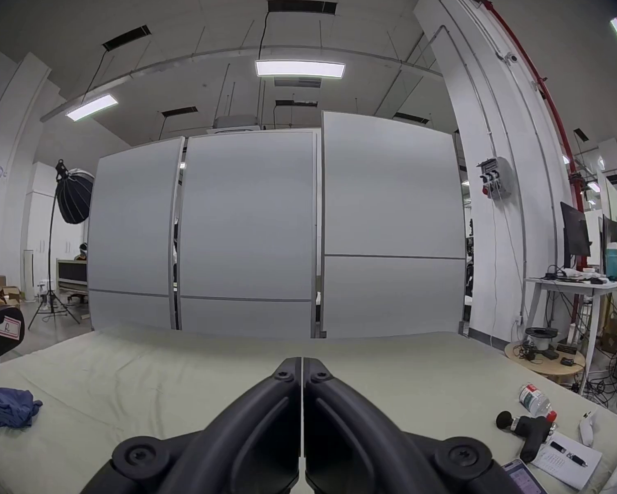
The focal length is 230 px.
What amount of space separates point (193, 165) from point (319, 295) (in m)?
1.328

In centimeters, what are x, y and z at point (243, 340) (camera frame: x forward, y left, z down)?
(103.4, 31.3, 45.1)

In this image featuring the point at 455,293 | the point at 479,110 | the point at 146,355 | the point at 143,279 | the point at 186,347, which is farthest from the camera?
the point at 479,110

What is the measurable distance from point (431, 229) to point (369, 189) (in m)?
0.565

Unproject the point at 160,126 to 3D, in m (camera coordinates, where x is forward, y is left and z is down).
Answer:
(6.332, 5.065, -4.312)

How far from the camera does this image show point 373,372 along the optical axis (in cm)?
72.4

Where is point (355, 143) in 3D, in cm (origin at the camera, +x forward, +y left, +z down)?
(161.8, -35.2, -77.7)

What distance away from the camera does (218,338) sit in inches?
40.77

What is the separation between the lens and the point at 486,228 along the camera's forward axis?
200.7 centimetres

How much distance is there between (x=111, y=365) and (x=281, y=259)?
1.158 meters

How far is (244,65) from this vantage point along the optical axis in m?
4.417

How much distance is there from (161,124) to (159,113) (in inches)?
26.77

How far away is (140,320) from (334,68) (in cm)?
365.7

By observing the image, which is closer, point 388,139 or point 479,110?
point 388,139

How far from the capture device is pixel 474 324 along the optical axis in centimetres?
205.2

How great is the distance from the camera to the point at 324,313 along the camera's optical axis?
59.73 inches

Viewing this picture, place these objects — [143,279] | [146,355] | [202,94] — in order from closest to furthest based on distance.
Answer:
[146,355] → [143,279] → [202,94]

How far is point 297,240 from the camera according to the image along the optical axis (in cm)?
154.8

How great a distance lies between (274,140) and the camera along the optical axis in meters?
1.590

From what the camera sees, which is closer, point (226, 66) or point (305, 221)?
point (305, 221)

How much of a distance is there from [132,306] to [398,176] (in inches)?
89.16

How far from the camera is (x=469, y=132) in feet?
7.120

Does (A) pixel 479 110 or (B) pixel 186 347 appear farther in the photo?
(A) pixel 479 110
